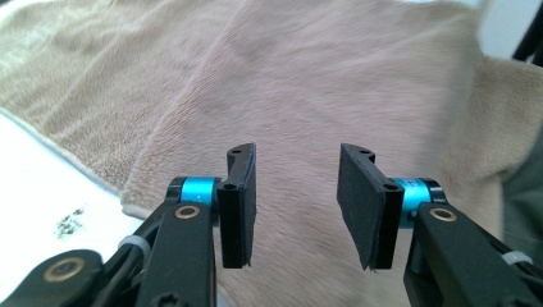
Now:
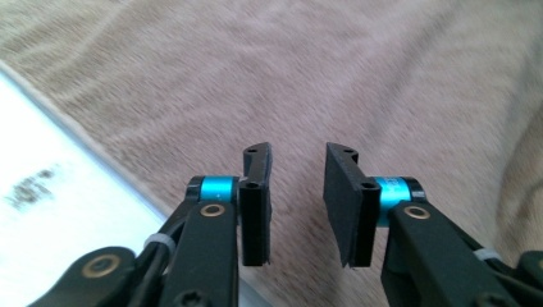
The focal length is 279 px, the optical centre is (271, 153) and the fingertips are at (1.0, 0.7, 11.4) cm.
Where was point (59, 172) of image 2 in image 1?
[87, 209]
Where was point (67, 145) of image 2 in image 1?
[84, 182]
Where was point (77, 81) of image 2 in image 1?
[68, 121]
